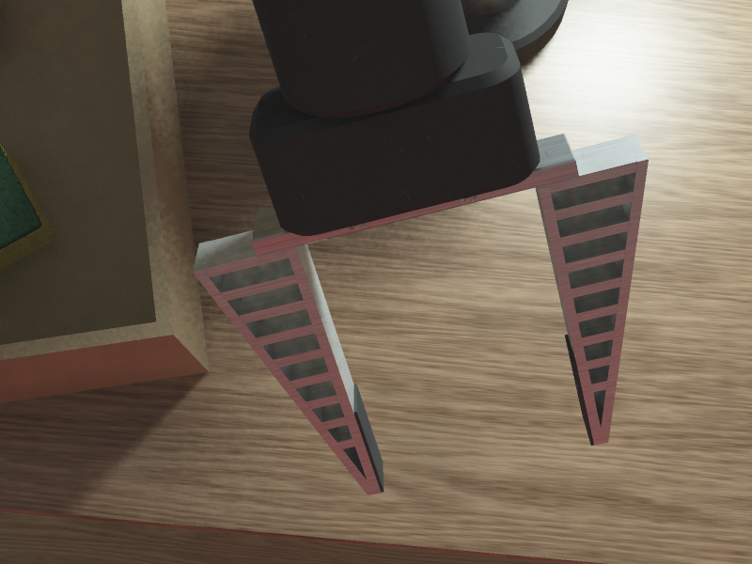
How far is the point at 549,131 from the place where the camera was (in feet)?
2.394

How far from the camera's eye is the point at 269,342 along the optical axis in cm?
37.5

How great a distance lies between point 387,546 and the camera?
2.212 feet

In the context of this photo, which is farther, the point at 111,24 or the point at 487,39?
the point at 111,24

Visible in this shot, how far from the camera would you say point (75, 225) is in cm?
71.5

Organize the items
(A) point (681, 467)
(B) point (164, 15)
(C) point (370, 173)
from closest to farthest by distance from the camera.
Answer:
(C) point (370, 173) → (A) point (681, 467) → (B) point (164, 15)

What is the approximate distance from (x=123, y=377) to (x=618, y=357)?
368 millimetres

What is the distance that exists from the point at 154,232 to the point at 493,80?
1.009 ft

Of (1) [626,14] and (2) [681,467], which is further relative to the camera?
(1) [626,14]

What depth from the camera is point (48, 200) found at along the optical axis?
0.719 m

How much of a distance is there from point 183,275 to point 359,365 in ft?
0.395

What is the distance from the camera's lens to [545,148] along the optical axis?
355 millimetres

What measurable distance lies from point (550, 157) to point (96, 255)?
42.4 centimetres

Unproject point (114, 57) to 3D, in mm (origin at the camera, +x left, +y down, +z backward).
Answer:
(166, -142, -740)

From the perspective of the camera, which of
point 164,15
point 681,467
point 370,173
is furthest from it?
point 164,15

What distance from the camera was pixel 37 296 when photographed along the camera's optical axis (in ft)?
2.314

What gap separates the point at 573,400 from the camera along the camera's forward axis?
691 millimetres

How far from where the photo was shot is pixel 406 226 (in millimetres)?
716

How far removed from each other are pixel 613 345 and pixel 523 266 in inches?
13.10

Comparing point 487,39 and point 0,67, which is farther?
point 0,67

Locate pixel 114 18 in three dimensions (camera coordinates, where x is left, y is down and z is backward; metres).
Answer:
(0.167, -0.168, -0.747)

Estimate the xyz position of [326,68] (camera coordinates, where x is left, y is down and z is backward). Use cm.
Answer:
(1.3, -5.7, -31.2)

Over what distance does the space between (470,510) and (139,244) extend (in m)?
0.254
